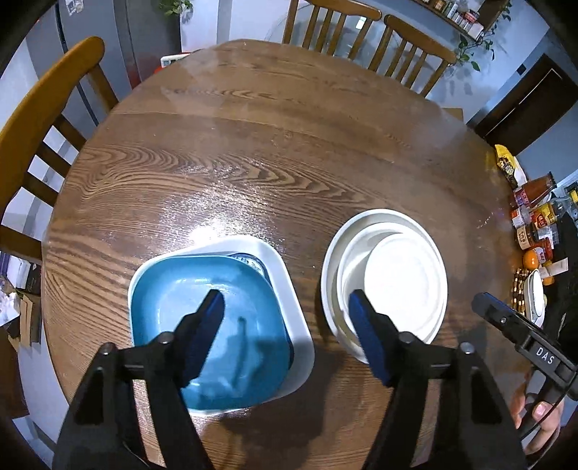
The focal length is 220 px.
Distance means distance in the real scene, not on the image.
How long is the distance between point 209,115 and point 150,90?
0.499 ft

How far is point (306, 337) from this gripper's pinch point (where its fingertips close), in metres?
0.07

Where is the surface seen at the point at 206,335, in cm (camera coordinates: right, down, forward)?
(-3.9, 4.6, 9.0)

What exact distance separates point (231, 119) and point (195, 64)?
0.21 m

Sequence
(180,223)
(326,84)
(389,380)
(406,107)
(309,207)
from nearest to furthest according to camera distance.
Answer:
(389,380), (180,223), (309,207), (326,84), (406,107)

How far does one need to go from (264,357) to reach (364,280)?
102 mm

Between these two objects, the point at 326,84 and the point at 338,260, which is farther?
the point at 326,84

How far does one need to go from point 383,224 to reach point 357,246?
0.117ft

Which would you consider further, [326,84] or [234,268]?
[326,84]

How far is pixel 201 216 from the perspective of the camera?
0.700ft

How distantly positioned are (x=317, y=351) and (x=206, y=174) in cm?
22.0

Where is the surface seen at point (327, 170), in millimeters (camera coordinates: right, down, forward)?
(46, -81, 265)

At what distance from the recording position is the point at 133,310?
0.468 ft

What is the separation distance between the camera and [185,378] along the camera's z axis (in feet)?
0.22

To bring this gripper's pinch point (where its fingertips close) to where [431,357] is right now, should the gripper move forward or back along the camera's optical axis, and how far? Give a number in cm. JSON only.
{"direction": "back", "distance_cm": 6.9}

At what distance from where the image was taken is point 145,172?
0.21 meters

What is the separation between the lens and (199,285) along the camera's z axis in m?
0.18

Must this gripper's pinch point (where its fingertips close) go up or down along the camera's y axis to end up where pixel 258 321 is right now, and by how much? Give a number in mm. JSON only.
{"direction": "down", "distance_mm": 36}

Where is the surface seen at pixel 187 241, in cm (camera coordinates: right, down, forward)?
(-10.1, 0.5, 20.2)

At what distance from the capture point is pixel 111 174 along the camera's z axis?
0.20 m

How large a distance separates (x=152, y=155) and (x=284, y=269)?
214 mm

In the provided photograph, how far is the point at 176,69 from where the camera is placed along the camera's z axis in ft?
0.95

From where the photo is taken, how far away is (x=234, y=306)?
17.9 centimetres

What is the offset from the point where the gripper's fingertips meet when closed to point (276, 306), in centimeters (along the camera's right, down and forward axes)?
(-1.1, 1.9, 3.5)

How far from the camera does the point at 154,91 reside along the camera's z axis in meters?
0.26

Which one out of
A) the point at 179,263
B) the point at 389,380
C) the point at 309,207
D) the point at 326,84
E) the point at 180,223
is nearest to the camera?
the point at 389,380

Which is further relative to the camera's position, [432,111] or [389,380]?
[432,111]
